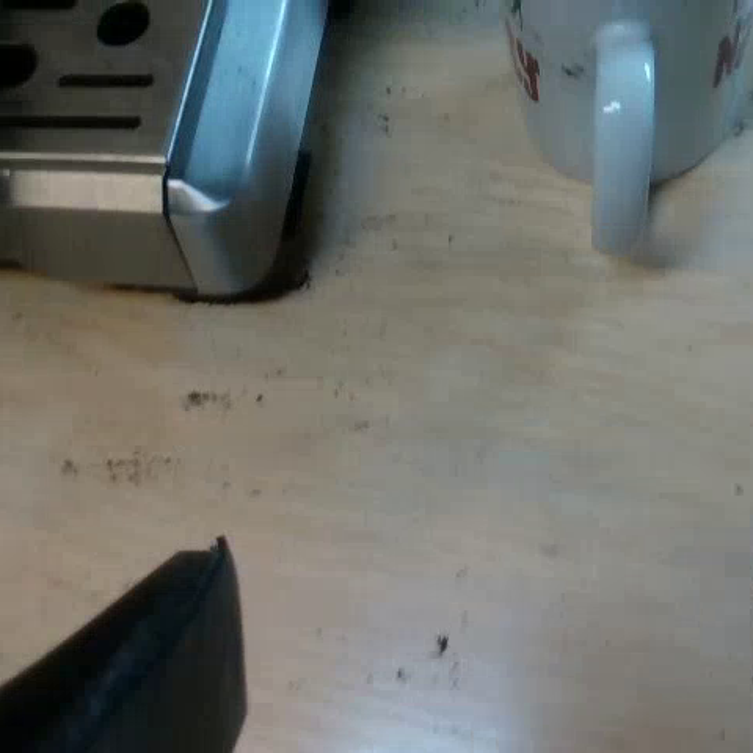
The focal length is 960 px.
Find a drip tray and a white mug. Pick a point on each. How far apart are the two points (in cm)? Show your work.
Drip tray: at (137, 126), depth ~ 31.9 cm
White mug: at (632, 85), depth ~ 26.7 cm
Difference across the image ~ 15.6 cm
Depth difference = 31.9 - 26.7 = 5.2 cm
Distance = sqrt(difference across the image**2 + depth difference**2) = sqrt(15.6**2 + 5.2**2) = 16.4 cm
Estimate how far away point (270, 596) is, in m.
0.31
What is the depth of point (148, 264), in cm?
33.0
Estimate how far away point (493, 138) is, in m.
0.36
